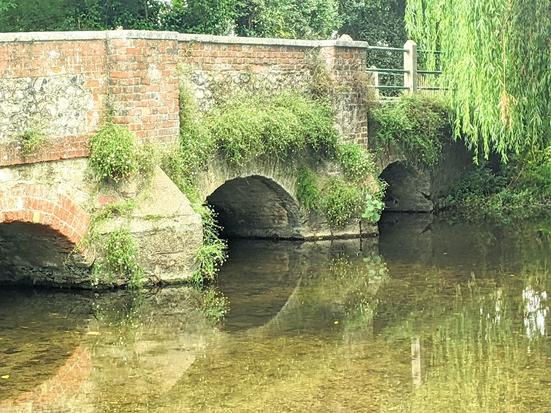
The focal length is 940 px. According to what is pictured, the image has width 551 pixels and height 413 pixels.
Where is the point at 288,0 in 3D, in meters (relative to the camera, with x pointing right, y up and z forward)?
(0.34, 5.19, 23.72)

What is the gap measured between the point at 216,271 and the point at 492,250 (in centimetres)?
401

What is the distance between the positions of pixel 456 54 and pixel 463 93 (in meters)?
0.57

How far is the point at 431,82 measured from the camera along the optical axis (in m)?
17.6

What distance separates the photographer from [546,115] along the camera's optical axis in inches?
482

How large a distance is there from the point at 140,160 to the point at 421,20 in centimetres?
582

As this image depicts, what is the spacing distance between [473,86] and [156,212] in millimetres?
4618

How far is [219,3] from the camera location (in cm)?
2027

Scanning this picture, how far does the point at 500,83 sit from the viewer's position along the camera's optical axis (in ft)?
39.4

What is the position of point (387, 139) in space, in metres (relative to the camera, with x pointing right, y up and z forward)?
(1.93, 1.16, 16.25)

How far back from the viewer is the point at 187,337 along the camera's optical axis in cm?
890

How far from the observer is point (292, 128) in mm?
13781

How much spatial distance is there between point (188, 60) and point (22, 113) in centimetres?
276

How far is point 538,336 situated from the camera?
8.45 meters

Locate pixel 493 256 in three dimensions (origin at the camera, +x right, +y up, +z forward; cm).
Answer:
(297, -68, 1283)

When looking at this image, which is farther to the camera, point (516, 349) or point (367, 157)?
point (367, 157)

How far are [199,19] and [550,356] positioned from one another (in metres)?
14.3

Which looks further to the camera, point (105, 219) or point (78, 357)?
point (105, 219)

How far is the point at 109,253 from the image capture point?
1084 cm

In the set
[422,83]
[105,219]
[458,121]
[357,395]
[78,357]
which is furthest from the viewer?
[422,83]

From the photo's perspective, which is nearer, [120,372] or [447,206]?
[120,372]

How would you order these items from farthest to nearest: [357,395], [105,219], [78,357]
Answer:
[105,219], [78,357], [357,395]

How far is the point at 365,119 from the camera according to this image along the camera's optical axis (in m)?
15.4
